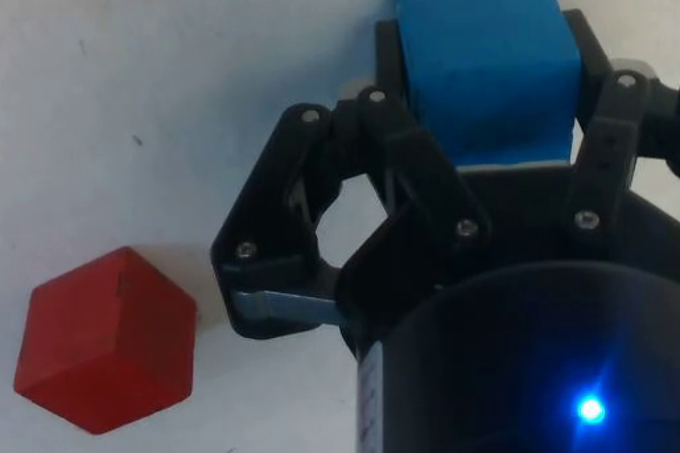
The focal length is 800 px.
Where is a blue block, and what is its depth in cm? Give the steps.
Location: (489, 44)
Edges: (409, 77), (578, 57)
Span in the image = √((578 - 409)² + (77 - 57)²) = 170 px
Real span ≈ 4.5 cm
Depth = focal length × real span / span in the image = 800 × 4.5 / 170 = 21.2 cm
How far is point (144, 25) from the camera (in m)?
0.258
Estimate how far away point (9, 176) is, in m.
0.296
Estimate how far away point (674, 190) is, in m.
0.353
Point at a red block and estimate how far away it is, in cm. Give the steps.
Location: (107, 353)
Edges: (14, 386), (195, 304)
Span in the image = √((195 - 14)² + (386 - 304)²) = 199 px
Real span ≈ 7.9 cm
Depth = focal length × real span / span in the image = 800 × 7.9 / 199 = 31.8 cm
